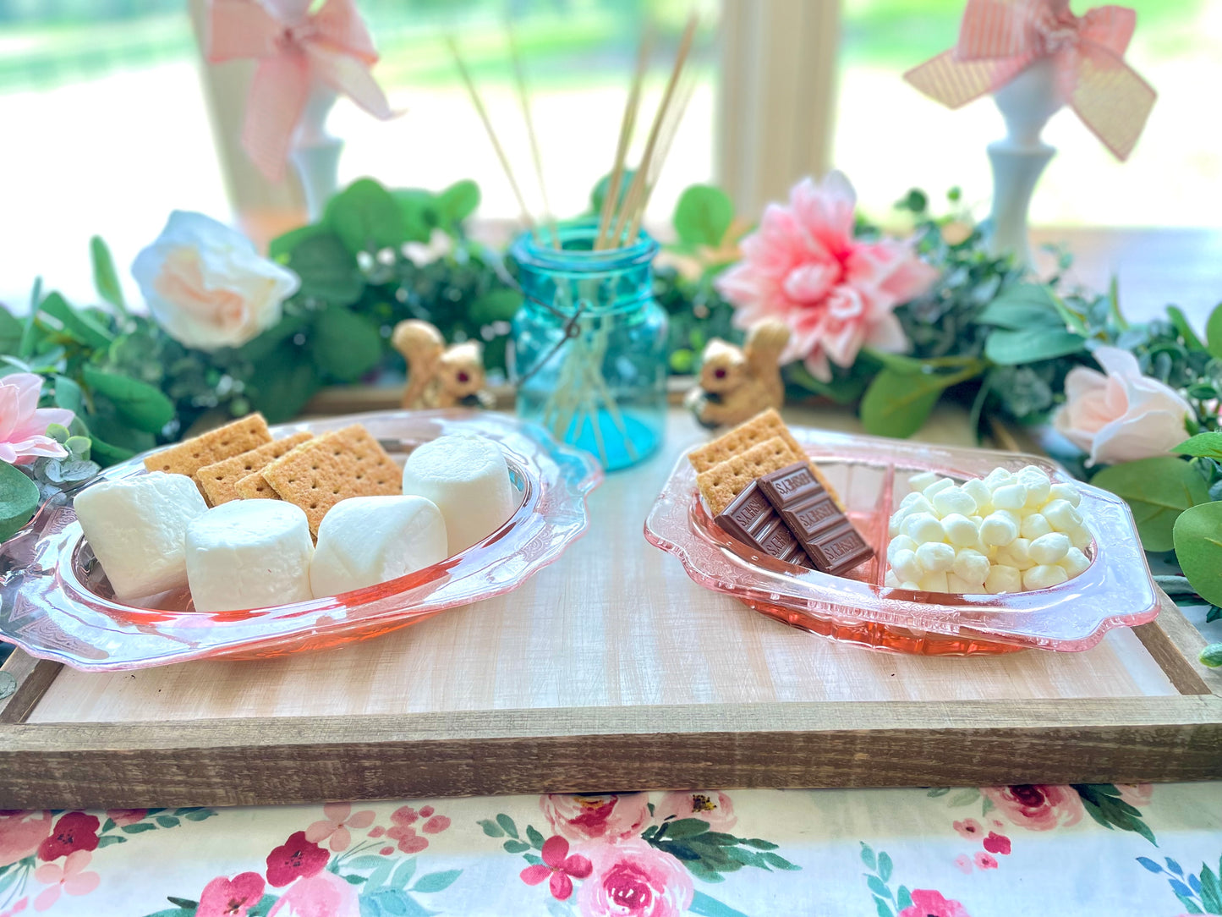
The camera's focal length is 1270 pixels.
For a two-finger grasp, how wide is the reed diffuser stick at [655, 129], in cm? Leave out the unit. 0.5
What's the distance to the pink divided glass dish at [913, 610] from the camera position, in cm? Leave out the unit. 46.6
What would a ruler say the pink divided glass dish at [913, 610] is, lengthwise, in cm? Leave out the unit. 19.4
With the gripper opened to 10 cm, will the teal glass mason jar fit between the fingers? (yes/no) Yes
